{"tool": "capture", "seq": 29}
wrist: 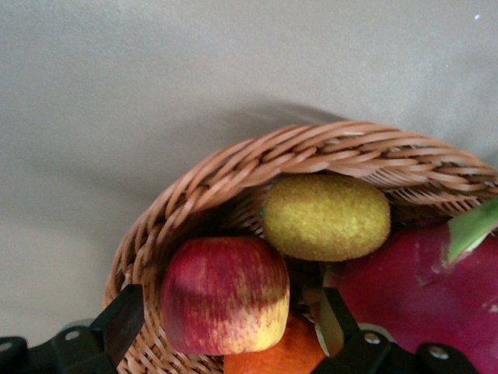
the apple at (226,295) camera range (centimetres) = 14.1
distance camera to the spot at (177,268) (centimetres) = 15.2
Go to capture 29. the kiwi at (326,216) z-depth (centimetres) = 14.0
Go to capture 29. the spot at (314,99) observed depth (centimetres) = 18.5
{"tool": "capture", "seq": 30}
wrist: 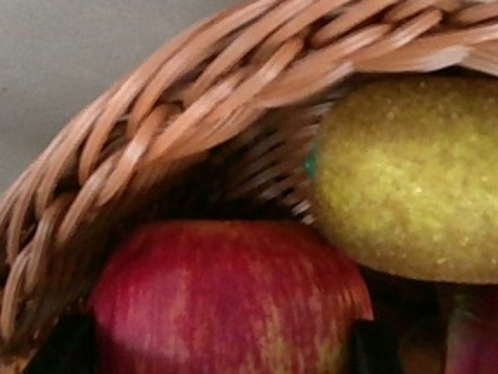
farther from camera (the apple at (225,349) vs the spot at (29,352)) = spot at (29,352)
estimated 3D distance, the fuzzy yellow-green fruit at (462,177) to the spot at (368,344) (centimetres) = 4.2
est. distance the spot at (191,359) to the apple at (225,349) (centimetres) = 0.7
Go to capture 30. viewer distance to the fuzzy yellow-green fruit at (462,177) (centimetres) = 12.9
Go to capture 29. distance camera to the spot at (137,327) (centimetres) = 14.4
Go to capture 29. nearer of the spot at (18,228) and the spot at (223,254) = spot at (223,254)
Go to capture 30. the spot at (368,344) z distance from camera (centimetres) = 14.6
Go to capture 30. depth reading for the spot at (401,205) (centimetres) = 13.3
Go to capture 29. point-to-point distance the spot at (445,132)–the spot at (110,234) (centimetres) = 23.8
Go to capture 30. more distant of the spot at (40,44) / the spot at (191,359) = spot at (40,44)
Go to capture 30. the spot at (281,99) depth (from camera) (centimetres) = 13.3
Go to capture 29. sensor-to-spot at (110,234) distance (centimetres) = 21.5
